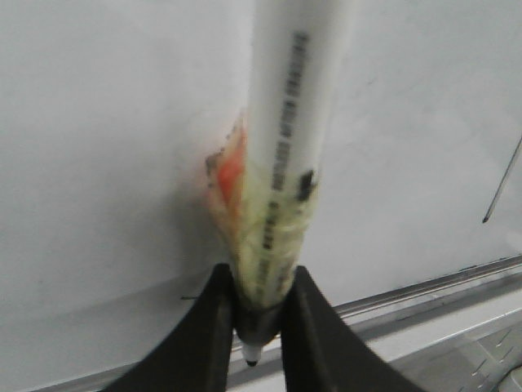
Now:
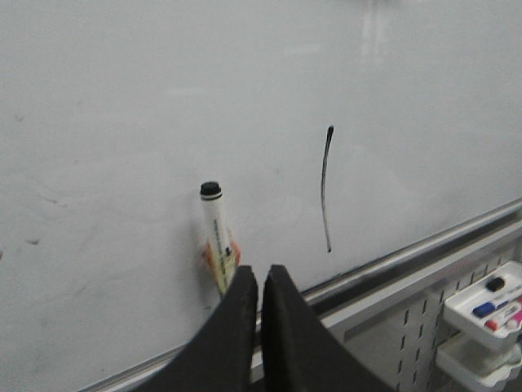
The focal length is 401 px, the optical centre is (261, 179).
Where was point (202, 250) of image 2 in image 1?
[212, 151]
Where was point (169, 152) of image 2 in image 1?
out of view
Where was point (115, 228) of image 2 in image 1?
out of view
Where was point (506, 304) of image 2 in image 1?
out of view
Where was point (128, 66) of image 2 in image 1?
out of view
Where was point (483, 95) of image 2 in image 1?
out of view
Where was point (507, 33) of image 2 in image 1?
out of view
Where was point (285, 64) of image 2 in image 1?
out of view
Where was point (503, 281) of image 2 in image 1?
out of view
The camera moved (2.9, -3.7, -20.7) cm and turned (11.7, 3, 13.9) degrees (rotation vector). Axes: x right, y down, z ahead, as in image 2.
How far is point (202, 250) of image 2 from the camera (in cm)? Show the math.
Match in image 1: (212, 151)
Lens distortion: small
Corrected for the turn = (212, 151) rotated by (-11.7, -3, -13.9) degrees = (195, 248)
Shift in x = 195 − 202 = -7 px, too small to triangulate
Depth ≈ 30.1 cm
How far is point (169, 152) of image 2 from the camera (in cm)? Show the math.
Match in image 1: out of view, so can't triangulate
Depth ≈ 26.8 cm
